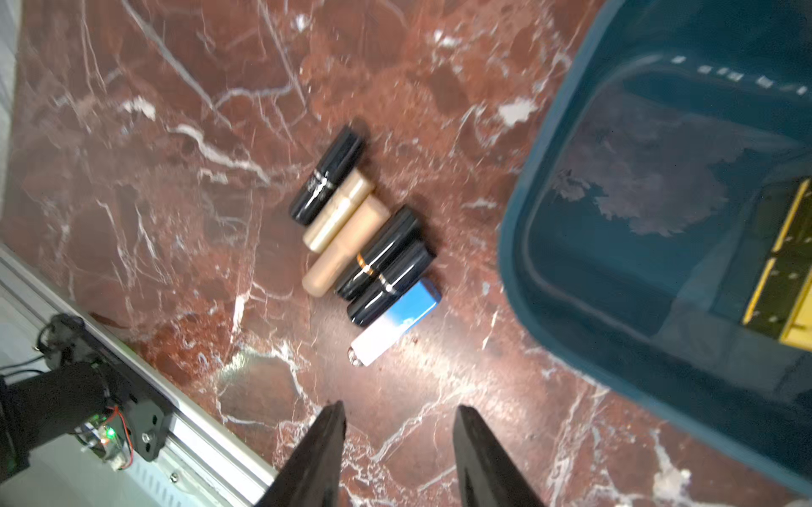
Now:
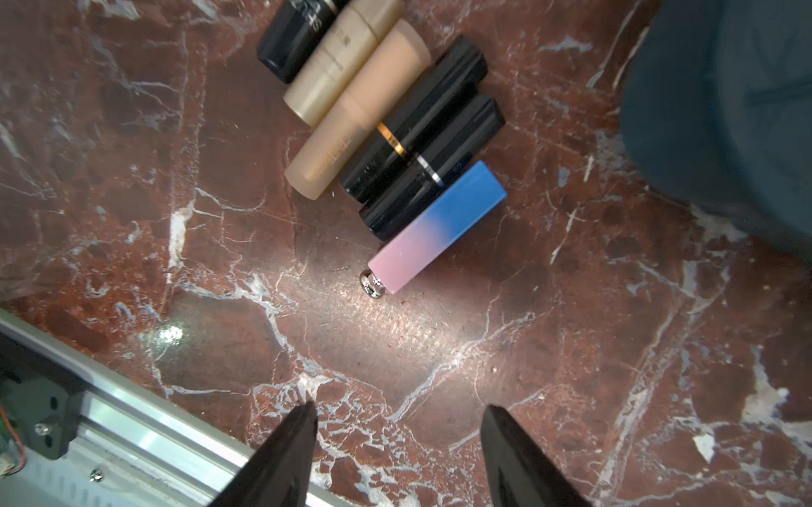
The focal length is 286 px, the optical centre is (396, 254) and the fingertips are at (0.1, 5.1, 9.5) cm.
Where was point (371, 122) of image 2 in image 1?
[352, 254]
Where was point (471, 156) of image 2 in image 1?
[415, 276]
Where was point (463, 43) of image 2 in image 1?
[405, 212]
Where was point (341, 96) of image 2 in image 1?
[335, 238]
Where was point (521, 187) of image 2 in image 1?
[457, 294]
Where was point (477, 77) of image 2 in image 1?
[414, 232]
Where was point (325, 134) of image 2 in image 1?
[326, 260]
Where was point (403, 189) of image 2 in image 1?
[372, 296]
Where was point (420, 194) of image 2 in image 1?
[383, 300]
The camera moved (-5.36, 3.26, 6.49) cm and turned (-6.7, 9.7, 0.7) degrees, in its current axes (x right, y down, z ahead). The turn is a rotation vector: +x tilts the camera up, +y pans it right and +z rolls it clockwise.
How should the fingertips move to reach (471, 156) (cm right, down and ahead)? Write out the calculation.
Match in image 1: (415, 276)
Lens distortion: small
With the camera's turn undone = (415, 276) rotated by (6.7, -9.7, -0.7) degrees = (366, 243)
Parallax in x = 366 − 471 = -105 px
Pixels from centre = 366 − 396 = -30 px
Depth = (focal length × move right − pixels from centre × move ahead) ÷ parallax = (286 × (-5.36) − (-30) × 6.49) ÷ (-105) = (-1532.96 − (-194.7)) ÷ (-105) = -1338.26 ÷ (-105) = 12.7 cm
Right of the camera ≈ 3.4 cm
Down from the camera ≈ -4.1 cm
Offset = (right, down, depth) − fingertips = (3.4, -4.1, 12.7) − (0.1, 5.1, 9.5) = (3.3, -9.2, 3.2) cm
Between the fingers? no
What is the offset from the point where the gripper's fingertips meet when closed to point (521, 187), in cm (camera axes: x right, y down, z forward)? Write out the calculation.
Match in image 1: (457, 294)
Lens distortion: small
With the camera's turn undone = (457, 294) rotated by (6.7, -9.7, -0.7) degrees = (408, 259)
Parallax in x = 408 − 521 = -113 px
Pixels from centre = 408 − 396 = 12 px
Depth = (focal length × move right − pixels from centre × move ahead) ÷ parallax = (286 × (-5.36) − 12 × 6.49) ÷ (-113) = (-1532.96 − 77.88) ÷ (-113) = -1610.84 ÷ (-113) = 14.3 cm
Right of the camera ≈ 6.2 cm
Down from the camera ≈ -3.1 cm
Offset = (right, down, depth) − fingertips = (6.2, -3.1, 14.3) − (0.1, 5.1, 9.5) = (6.1, -8.2, 4.8) cm
Between the fingers? no
